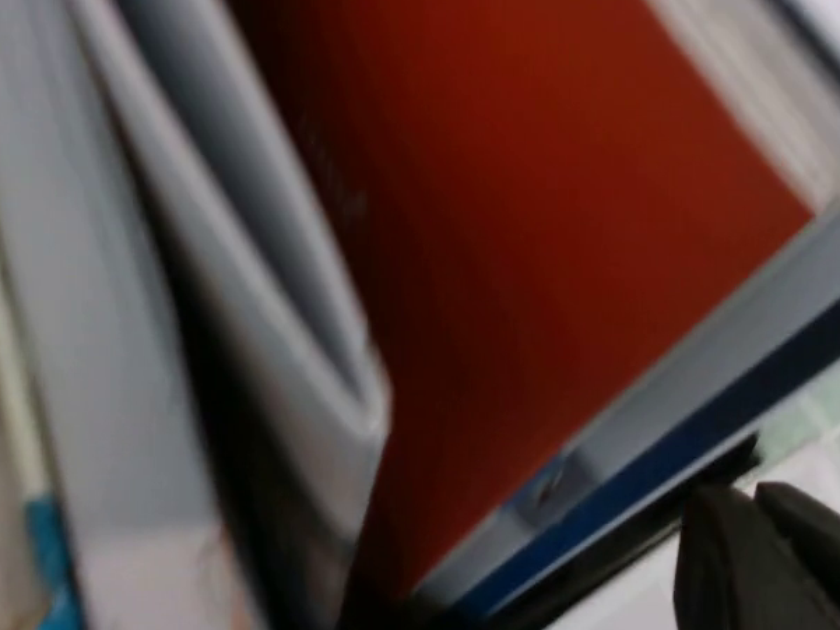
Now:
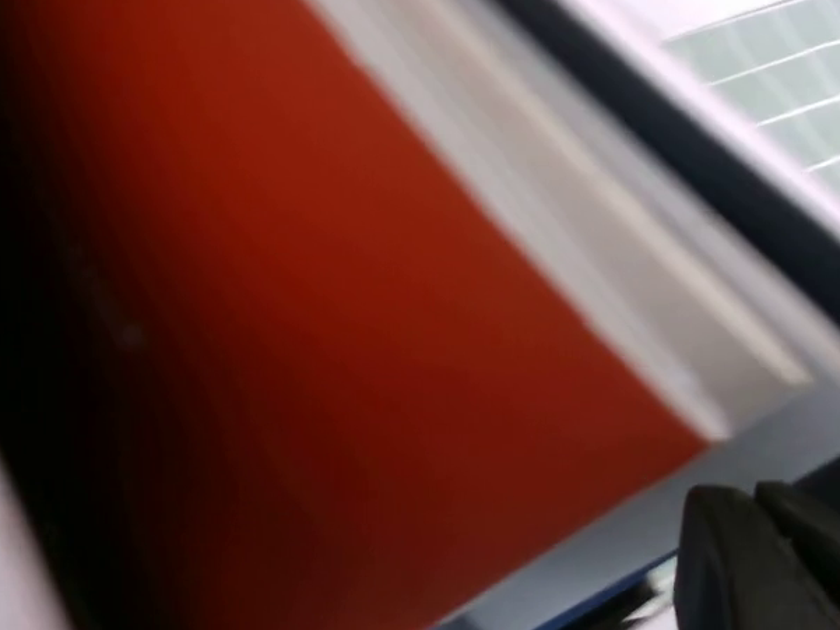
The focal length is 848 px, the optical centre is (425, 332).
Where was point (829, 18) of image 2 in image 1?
out of view
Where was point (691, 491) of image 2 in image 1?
on the gripper
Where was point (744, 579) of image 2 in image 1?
on the gripper
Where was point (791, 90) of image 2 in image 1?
out of view
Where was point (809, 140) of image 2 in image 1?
out of view
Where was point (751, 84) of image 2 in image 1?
out of view
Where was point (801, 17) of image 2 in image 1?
out of view
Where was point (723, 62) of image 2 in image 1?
out of view
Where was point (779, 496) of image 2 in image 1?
on the gripper
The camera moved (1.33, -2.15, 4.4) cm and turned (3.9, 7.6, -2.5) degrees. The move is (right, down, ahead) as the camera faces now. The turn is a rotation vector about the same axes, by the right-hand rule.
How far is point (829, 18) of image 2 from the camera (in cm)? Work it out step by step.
Match in image 1: out of view, so can't triangulate
Depth by eye ≈ 67.4 cm
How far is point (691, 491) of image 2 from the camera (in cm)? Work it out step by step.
Match in image 1: it moves with the camera, so can't triangulate
Depth by eye ≈ 11.3 cm
